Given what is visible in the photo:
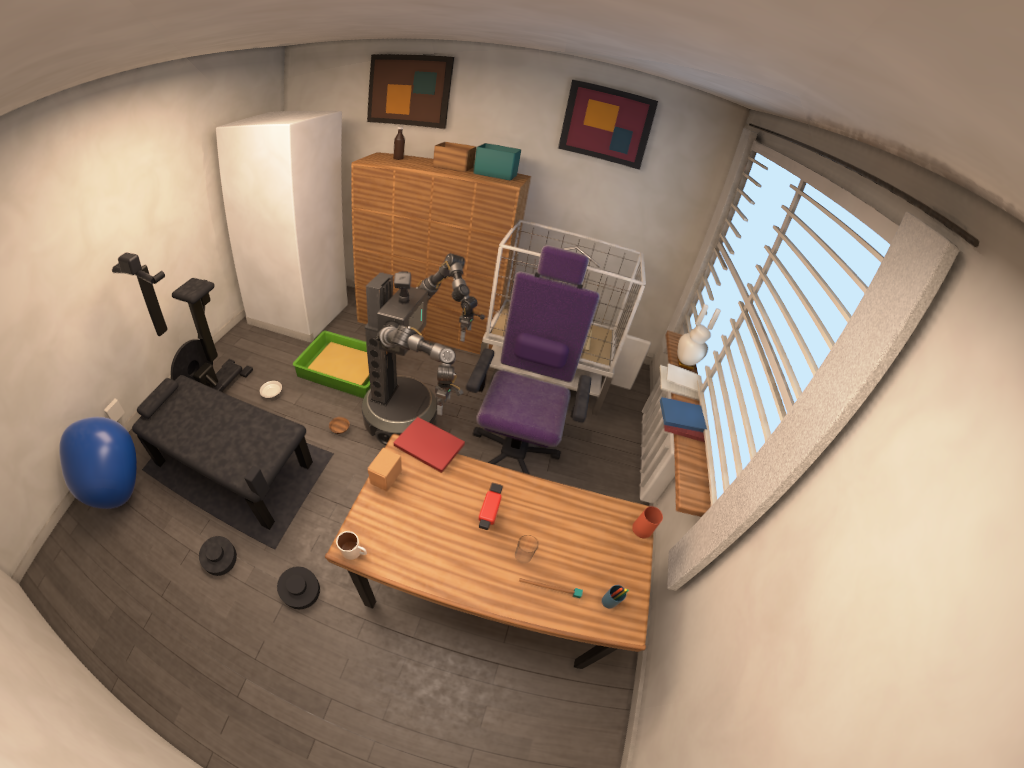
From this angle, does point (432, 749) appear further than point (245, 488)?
No

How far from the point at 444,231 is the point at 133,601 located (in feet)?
11.509

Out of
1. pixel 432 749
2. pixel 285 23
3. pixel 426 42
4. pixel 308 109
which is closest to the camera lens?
pixel 285 23

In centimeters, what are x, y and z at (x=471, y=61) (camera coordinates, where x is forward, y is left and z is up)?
(273.1, 32.7, 260.0)

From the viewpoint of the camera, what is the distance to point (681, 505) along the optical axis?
1.905m

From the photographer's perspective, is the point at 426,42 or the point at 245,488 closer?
the point at 245,488

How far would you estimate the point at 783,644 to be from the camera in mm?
1020

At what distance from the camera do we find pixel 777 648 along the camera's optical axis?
1040mm

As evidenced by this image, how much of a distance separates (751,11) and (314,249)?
3.591 meters

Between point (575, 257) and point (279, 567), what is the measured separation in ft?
8.373

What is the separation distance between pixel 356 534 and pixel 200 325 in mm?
2212

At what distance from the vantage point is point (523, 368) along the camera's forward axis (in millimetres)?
2896

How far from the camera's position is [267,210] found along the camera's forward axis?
2831 mm

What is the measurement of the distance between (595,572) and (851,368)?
1.345 metres

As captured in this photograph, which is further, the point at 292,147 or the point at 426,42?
the point at 426,42

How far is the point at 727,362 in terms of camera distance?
225.8cm

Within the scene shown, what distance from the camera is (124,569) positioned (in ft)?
5.814

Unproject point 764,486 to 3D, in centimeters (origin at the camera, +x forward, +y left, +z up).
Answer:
(138.4, -95.7, -38.8)

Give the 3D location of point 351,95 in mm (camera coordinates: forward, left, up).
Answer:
(3063, 1464, 2631)

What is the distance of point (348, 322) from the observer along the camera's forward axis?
156.27 inches

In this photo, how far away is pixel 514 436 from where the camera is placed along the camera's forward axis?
101.87 inches

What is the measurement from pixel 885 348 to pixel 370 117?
3.983 m

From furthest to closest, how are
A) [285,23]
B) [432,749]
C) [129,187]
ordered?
[129,187] > [432,749] > [285,23]
